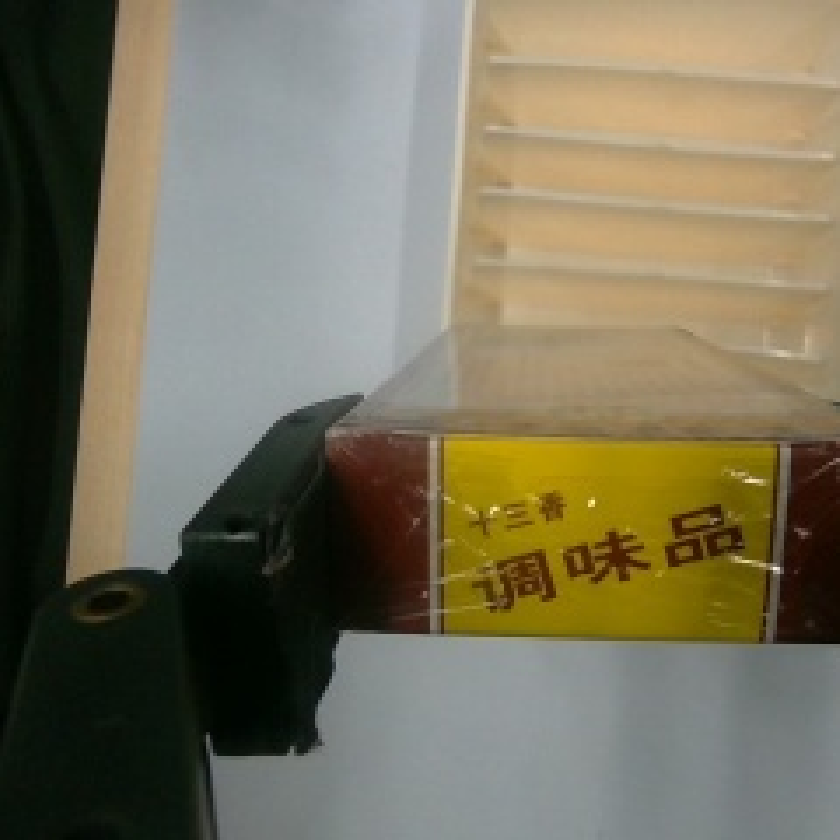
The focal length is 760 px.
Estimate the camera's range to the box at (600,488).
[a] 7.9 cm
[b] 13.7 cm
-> [a]
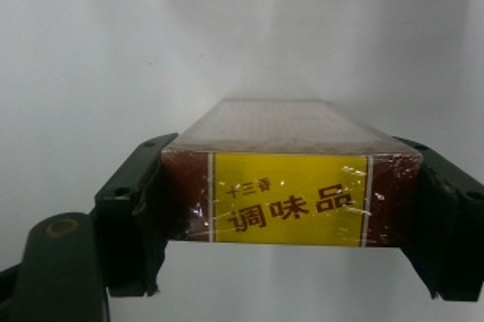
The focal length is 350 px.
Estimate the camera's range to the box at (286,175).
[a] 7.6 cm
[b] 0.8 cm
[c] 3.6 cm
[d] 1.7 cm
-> [a]
